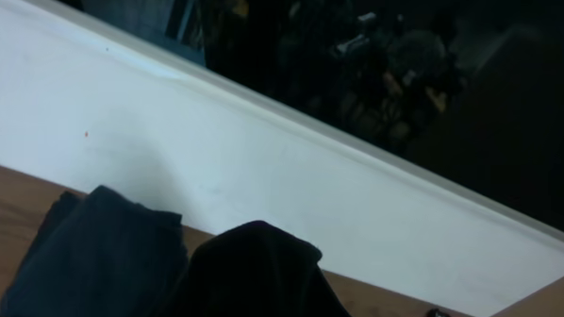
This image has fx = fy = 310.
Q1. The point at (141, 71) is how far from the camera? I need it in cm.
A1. 51.8

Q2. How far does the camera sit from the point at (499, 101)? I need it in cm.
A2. 60.1

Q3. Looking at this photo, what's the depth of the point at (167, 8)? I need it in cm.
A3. 49.5

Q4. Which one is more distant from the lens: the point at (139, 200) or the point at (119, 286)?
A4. point at (139, 200)

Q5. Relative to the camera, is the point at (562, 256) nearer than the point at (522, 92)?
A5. no

